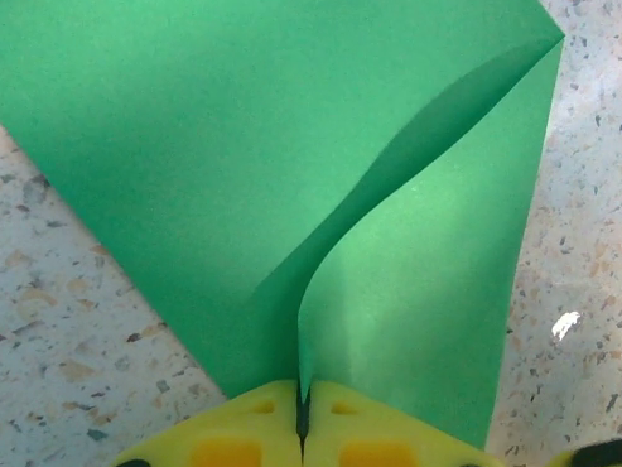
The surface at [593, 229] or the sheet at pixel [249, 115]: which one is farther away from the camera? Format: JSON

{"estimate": "surface at [593, 229]"}

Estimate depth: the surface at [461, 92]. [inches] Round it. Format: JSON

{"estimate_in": 4}

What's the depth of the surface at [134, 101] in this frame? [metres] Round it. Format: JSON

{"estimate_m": 0.08}

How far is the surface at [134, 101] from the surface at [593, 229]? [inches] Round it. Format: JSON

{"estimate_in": 4}

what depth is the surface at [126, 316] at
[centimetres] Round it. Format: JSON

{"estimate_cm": 8}

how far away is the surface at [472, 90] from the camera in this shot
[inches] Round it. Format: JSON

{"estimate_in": 4}

